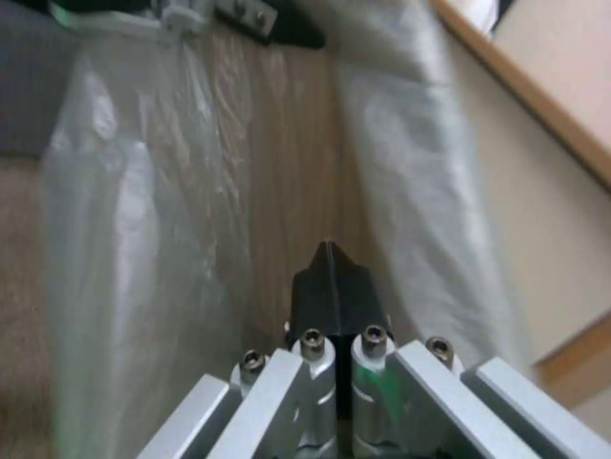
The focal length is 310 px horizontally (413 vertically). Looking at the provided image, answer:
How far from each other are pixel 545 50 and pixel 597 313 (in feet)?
1.660

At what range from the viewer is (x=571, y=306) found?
251mm

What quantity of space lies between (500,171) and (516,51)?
0.460 m

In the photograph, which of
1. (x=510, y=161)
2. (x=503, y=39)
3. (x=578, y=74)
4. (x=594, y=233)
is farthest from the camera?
(x=503, y=39)

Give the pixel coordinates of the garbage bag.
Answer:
(191,178)

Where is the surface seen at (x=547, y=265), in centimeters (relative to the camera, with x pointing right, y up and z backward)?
(20.9, -2.3, -26.5)

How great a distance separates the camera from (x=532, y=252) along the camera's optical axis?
0.275m

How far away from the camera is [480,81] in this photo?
32.6cm

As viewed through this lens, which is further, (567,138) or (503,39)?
(503,39)

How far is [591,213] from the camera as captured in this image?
0.243m

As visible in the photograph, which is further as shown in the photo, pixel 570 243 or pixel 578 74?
pixel 578 74

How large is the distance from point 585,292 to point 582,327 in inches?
0.85

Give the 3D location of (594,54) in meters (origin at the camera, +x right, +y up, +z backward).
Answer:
(0.483, 0.221, -0.514)

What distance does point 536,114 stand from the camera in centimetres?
27.7

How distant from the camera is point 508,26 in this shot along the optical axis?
0.635 m

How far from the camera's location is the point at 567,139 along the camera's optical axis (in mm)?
250

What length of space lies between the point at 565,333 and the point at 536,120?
14.2 centimetres

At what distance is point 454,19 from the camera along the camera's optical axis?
34.5 cm
